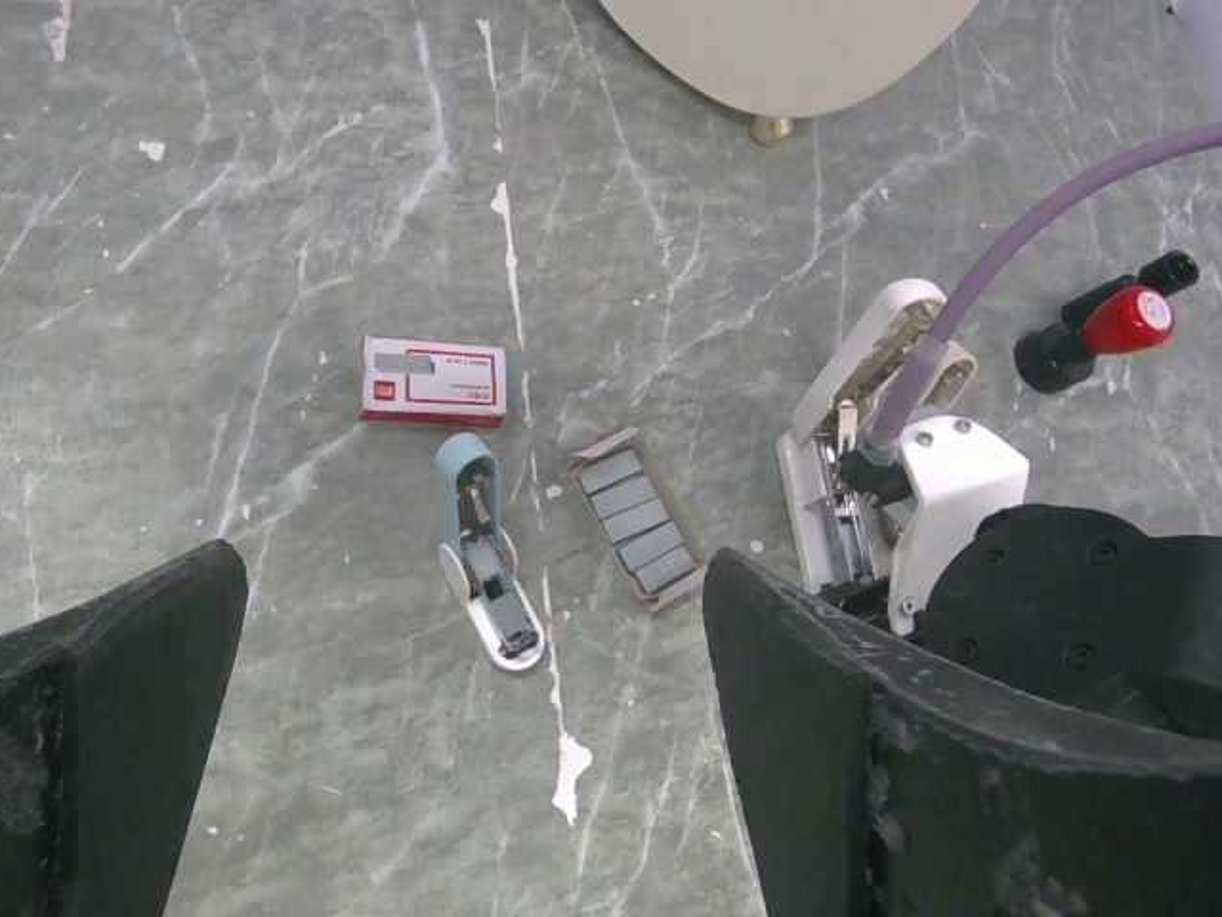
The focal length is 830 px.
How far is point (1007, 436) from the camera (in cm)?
49.7
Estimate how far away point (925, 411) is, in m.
0.306
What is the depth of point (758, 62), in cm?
45.4
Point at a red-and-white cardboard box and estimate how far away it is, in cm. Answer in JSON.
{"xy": [436, 383], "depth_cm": 39.0}
